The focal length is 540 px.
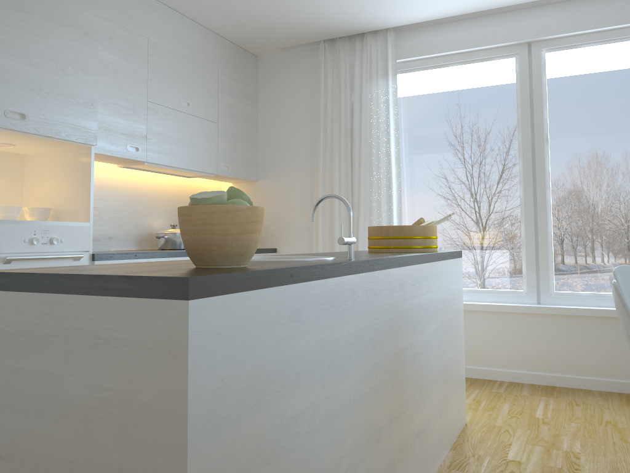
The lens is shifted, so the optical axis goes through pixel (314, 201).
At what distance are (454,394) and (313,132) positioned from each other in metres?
2.60

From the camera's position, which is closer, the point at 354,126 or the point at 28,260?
the point at 28,260

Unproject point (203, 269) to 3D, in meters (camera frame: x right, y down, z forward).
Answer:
(-0.24, 0.15, 1.19)

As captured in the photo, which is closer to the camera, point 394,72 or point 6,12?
point 6,12

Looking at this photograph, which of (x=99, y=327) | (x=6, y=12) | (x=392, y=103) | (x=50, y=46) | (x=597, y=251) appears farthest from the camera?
(x=392, y=103)

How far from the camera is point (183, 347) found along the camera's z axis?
0.93 meters

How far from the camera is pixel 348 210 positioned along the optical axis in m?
1.76

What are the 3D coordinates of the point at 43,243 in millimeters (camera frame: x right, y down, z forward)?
(-1362, 208, 2737)

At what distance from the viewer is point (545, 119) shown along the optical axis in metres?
3.97

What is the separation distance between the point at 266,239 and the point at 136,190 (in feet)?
4.09

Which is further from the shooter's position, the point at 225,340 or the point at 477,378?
the point at 477,378

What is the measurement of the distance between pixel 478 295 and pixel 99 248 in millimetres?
2757

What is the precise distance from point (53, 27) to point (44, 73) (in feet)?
0.85

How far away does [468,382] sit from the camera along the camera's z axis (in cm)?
386

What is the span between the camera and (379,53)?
441cm

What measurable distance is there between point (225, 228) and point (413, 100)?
11.4ft

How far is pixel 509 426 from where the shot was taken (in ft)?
9.68

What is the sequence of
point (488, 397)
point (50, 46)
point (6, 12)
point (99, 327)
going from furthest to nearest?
point (488, 397) > point (50, 46) > point (6, 12) > point (99, 327)

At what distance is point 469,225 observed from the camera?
4173mm

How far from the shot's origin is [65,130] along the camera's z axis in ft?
9.37

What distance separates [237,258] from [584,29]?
3559mm

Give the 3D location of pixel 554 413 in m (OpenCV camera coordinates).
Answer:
(1.39, 1.23, 3.17)

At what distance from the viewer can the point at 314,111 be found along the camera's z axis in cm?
471
